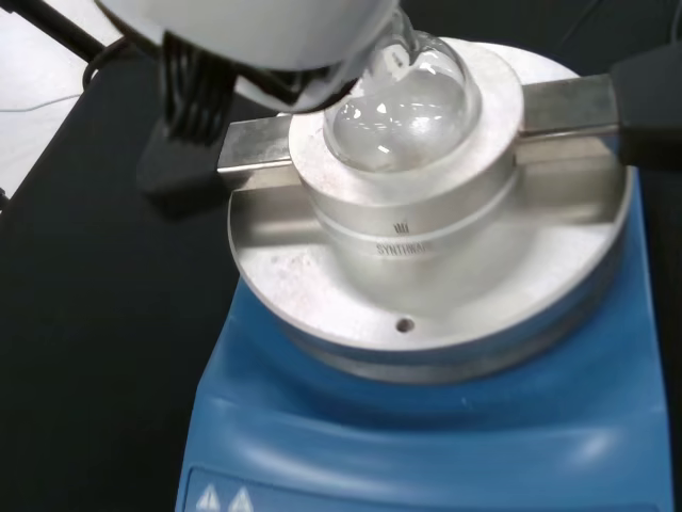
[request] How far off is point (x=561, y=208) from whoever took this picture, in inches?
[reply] 8.3 in
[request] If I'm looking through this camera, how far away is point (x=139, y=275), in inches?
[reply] 14.0 in
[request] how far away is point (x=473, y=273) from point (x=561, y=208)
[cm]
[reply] 3.6 cm
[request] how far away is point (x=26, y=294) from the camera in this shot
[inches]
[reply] 14.5 in
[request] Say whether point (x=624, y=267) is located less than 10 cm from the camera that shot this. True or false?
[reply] False
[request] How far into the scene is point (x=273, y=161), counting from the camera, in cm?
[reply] 22.5 cm
